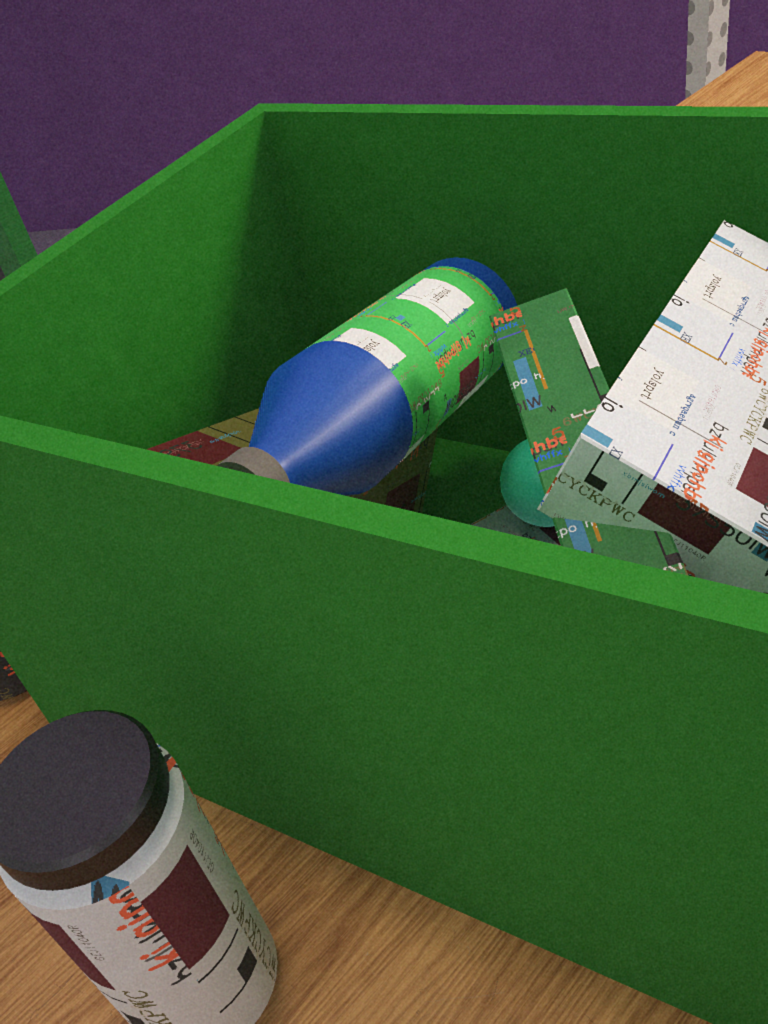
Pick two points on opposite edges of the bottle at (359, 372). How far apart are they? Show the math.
Actual size ~ 6.3 cm
Edge pixels: (325, 335), (423, 440)
Size in the image = sqrt((423 - 325)**2 + (440 - 335)**2) = 144 px
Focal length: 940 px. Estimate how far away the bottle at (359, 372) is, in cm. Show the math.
Distance from the camera = focal length * actual size / size in the image = 940 * 6.3 / 144 = 41.1 cm
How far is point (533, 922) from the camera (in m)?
0.37
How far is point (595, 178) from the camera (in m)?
0.47
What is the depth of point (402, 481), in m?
0.54
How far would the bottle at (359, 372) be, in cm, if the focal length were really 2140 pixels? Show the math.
Distance from the camera = focal length * actual size / size in the image = 2140 * 6.3 / 144 = 93.6 cm
